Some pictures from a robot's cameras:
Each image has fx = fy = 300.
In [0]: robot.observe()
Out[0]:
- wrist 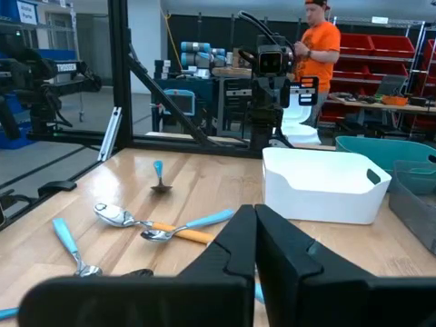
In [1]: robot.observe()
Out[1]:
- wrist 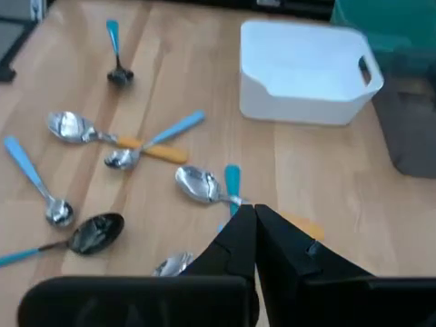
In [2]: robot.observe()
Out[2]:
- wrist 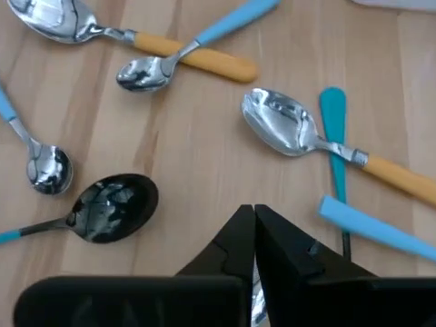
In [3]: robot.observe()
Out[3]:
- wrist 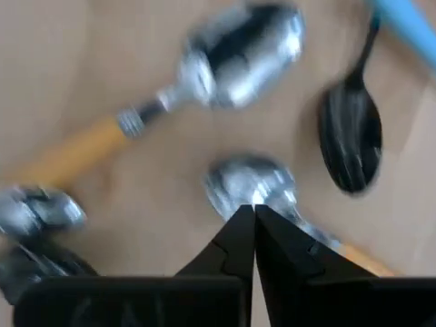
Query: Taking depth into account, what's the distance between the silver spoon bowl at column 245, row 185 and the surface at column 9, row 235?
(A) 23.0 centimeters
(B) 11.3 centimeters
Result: (B) 11.3 centimeters
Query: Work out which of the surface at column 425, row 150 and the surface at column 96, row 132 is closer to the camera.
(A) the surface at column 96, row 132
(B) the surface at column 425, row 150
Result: (A) the surface at column 96, row 132
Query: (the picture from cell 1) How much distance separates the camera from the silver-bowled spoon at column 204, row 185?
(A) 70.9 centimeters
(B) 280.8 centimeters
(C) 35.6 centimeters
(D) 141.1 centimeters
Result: (C) 35.6 centimeters
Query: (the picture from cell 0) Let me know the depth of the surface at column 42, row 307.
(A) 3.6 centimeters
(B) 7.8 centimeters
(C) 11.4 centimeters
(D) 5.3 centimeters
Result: (A) 3.6 centimeters
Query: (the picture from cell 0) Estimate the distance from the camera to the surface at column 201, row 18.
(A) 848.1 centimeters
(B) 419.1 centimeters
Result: (B) 419.1 centimeters
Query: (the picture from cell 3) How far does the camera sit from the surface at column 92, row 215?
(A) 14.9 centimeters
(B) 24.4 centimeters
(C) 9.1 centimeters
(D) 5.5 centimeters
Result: (A) 14.9 centimeters
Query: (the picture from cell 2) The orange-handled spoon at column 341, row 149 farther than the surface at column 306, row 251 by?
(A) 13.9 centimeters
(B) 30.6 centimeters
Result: (A) 13.9 centimeters
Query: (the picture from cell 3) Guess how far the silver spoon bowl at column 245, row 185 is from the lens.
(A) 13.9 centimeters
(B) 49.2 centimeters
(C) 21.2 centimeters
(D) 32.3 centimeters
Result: (A) 13.9 centimeters
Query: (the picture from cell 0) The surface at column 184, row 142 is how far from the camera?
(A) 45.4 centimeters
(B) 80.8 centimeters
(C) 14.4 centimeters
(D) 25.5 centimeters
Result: (B) 80.8 centimeters
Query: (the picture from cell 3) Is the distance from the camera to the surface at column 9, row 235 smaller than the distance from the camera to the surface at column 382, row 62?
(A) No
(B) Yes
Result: (B) Yes
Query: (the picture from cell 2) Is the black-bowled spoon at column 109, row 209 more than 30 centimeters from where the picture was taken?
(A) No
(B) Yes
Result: (A) No
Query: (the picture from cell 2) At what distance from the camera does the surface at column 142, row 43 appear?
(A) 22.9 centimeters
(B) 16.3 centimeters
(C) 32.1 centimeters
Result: (A) 22.9 centimeters
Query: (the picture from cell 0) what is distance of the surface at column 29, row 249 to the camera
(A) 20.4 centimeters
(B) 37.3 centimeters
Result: (B) 37.3 centimeters
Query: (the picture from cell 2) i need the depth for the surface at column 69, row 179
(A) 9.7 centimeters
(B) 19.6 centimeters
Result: (B) 19.6 centimeters
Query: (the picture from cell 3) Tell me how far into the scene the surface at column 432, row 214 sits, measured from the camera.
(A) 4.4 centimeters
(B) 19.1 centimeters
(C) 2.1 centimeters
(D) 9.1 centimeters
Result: (B) 19.1 centimeters
